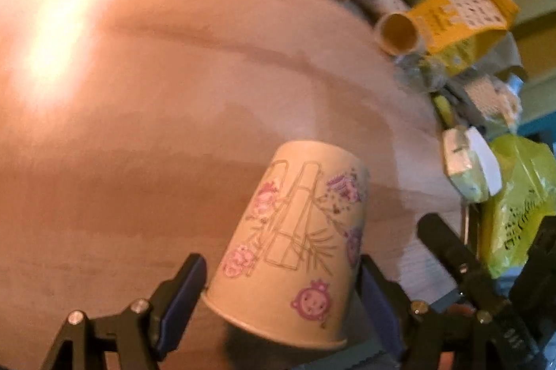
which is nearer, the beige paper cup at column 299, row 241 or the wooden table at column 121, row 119 That would be the beige paper cup.
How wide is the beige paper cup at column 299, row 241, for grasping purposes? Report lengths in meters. Around 0.054 metres, I'd say.
